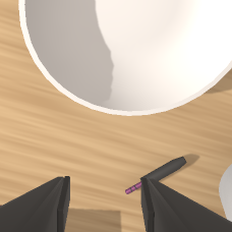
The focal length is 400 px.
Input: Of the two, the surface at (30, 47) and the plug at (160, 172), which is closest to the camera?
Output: surface at (30, 47)
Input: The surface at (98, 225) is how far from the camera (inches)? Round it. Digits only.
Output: 12
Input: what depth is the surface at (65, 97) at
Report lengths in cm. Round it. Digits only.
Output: 25
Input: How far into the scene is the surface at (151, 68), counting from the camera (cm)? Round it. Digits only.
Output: 24
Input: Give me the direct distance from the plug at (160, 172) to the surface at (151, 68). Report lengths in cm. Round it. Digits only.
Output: 8
